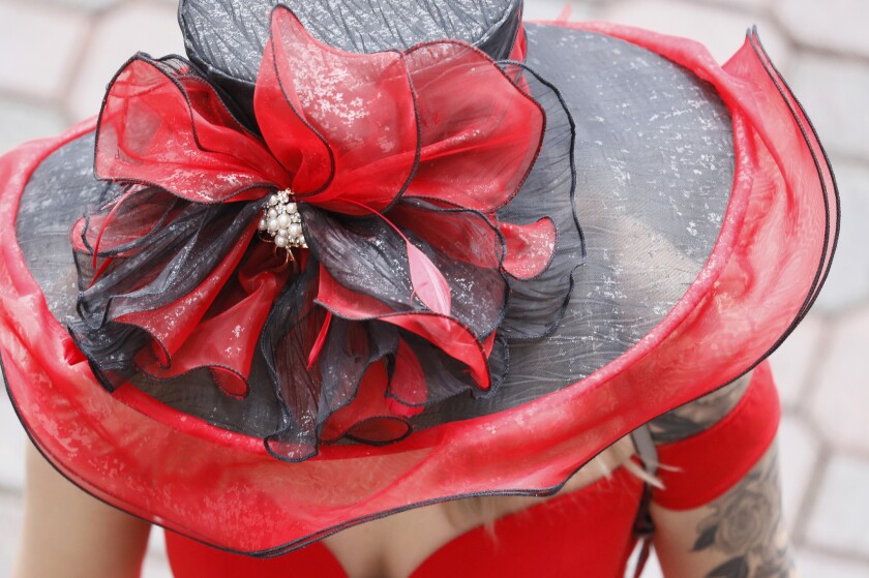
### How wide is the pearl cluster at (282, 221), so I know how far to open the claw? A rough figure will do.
About 2 cm.

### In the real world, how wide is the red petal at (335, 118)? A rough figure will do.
Around 8 cm, I'd say.

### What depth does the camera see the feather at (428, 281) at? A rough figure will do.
About 80 cm.

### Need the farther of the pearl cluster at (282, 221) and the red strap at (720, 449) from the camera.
The red strap is further.

